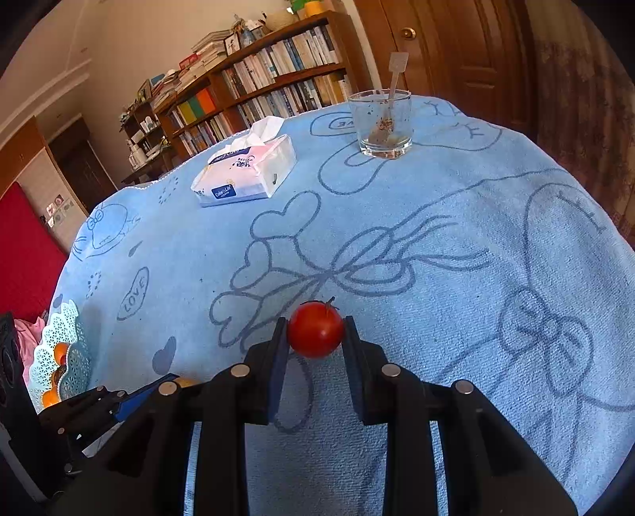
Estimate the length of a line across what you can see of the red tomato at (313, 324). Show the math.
Physical size ≈ 2.8 cm
Edge pixels: (310, 301), (319, 357)
Size in the image = √((319 − 310)² + (357 − 301)²) = 57 px
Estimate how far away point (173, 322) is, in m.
0.20
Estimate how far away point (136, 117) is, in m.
1.65
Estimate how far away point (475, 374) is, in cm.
9.9
